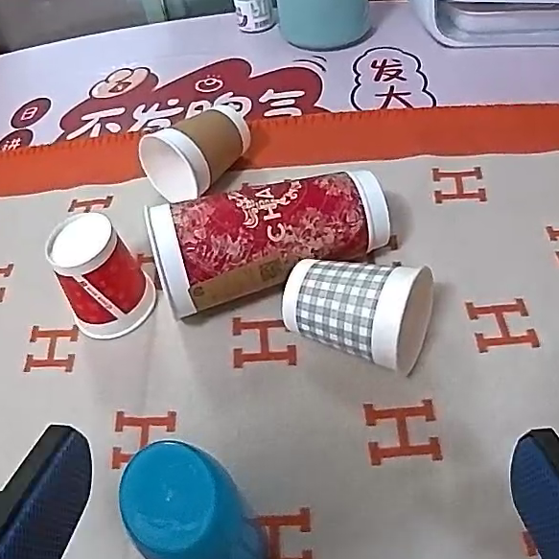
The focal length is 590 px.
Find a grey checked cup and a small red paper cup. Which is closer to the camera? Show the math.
Grey checked cup: at (360, 315), depth ≈ 37.2 cm
Small red paper cup: at (101, 277), depth ≈ 41.5 cm
Comparison: 37.2 < 41.5
Closer: grey checked cup
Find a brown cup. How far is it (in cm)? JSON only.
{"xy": [195, 157], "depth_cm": 49.6}
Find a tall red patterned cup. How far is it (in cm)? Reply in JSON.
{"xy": [271, 239], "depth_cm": 41.5}
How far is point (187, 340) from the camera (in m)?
0.45
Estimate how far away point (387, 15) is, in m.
0.75
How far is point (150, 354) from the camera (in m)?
0.44
